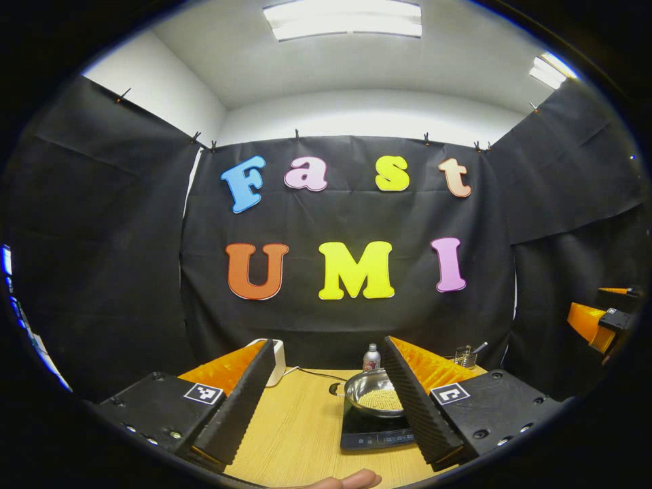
depth of point (265, 172): 111.8 centimeters
estimated 3D distance, point (180, 242) to point (363, 212): 98.7 centimeters
point (489, 262) depth: 88.0 centimeters
camera depth of point (496, 210): 95.6 centimeters
depth to point (420, 240): 96.8 centimeters
